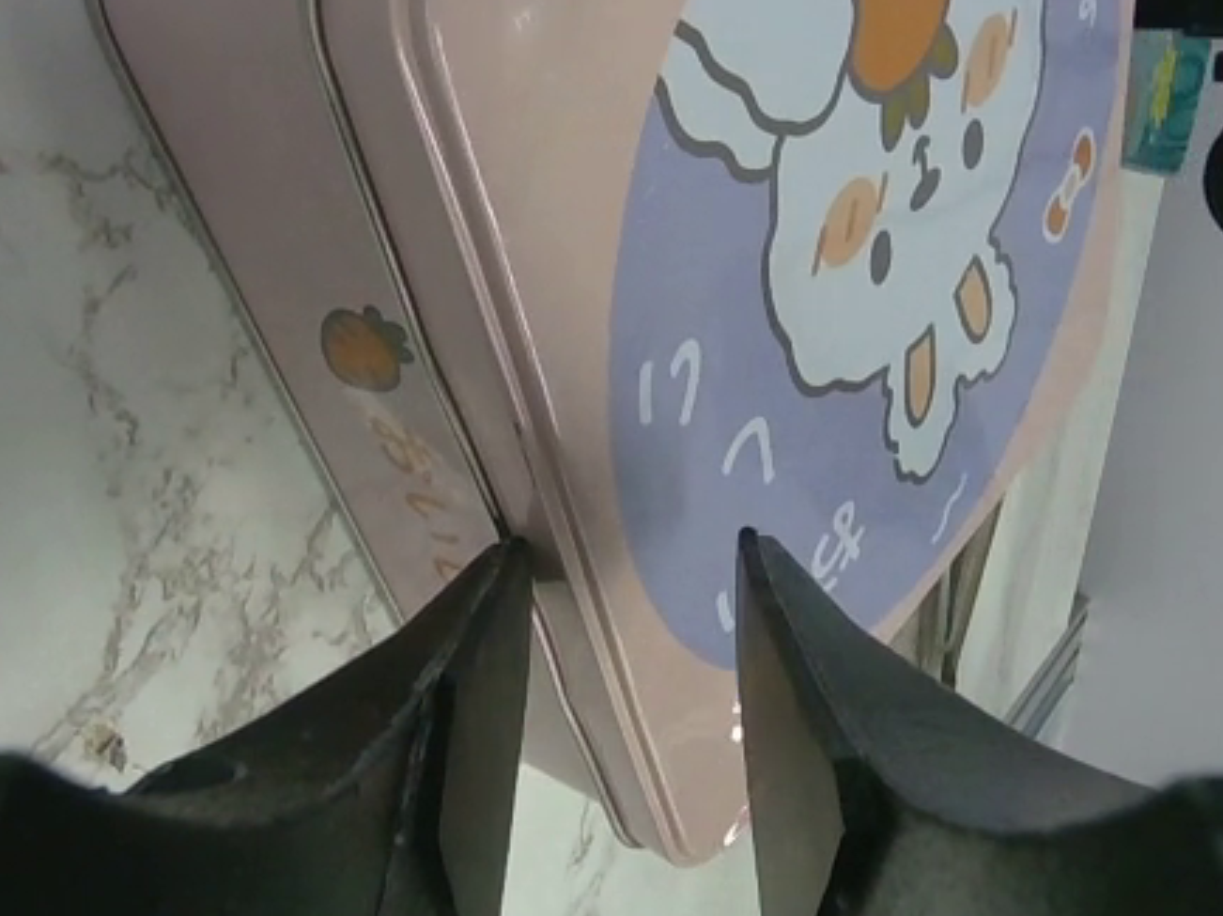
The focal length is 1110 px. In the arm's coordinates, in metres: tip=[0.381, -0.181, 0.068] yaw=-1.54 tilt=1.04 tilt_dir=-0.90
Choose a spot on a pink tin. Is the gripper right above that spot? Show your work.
Pink tin: pixel (632, 114)
Spot straight below the gripper: (626, 564)
Gap right in the image ~ -0.005 m
Gap up in the image ~ 0.059 m
Image right, in the arm's axes = (cos(yaw), sin(yaw)) = (cos(-1.54), sin(-1.54)) = (0.031, -1.000)
Image up, in the arm's axes = (-sin(yaw), cos(yaw)) = (1.000, 0.031)
Move = gap right * image right + gap up * image up = -0.005 * (0.031, -1.000) + 0.059 * (1.000, 0.031) = (0.059, 0.007) m
New position = tip + move = (0.381, -0.181) + (0.059, 0.007) = (0.440, -0.174) m
Length of the move = sqrt(0.059**2 + 0.007**2) = 0.059 m
Lined up (within 0.02 m)? 0.059 >= 0.02, so no
